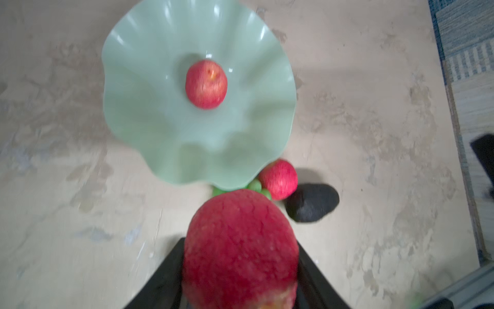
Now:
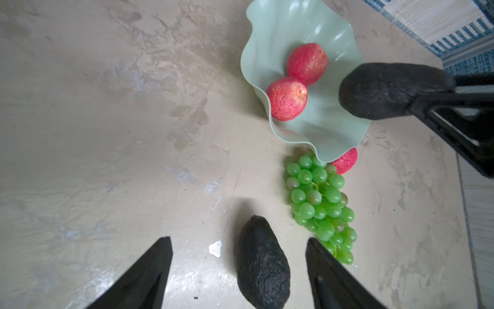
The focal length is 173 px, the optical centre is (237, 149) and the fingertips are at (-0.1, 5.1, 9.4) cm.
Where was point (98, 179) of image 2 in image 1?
[7, 267]
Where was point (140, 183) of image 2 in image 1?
[50, 258]
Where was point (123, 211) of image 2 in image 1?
[40, 289]
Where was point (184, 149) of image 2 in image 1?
[91, 209]
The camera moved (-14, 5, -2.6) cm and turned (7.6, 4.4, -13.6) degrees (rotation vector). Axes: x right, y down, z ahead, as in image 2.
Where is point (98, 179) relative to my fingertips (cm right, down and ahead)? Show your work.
Match in image 1: (7, 267)
Lens distortion: small
Without the rotation = (7, 267) rotated by (-7.6, -4.4, 13.6) degrees = (-90, 247)
Parallax in x = -90 - 98 = -188 px
Pixels from centre = -90 - 237 = -327 px
Depth = (focal length · move right - pixels from centre · move ahead) / parallax = (173 · (-14) - (-327) · (-2.6)) / (-188) = (-2422 - 850.2) / (-188) = -3272.2 / (-188) = 17.4 cm
Right of the camera ≈ -14.0 cm
Down from the camera ≈ 2.8 cm
From the fingertips = (right, down, depth) - fingertips = (-14.0, 2.8, 17.4) - (-0.1, 5.1, 9.4) = (-13.9, -2.3, 8.0) cm
Between the fingers? no
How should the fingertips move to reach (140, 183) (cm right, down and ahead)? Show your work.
Match in image 1: (50, 258)
Lens distortion: small
Without the rotation = (50, 258) rotated by (-7.6, -4.4, 13.6) degrees = (-29, 246)
Parallax in x = -29 - 140 = -169 px
Pixels from centre = -29 - 237 = -266 px
Depth = (focal length · move right - pixels from centre · move ahead) / parallax = (173 · (-14) - (-266) · (-2.6)) / (-169) = (-2422 - 691.6) / (-169) = -3113.6 / (-169) = 18.4 cm
Right of the camera ≈ -10.4 cm
Down from the camera ≈ 3.4 cm
From the fingertips = (right, down, depth) - fingertips = (-10.4, 3.4, 18.4) - (-0.1, 5.1, 9.4) = (-10.3, -1.7, 9.0) cm
Between the fingers? no
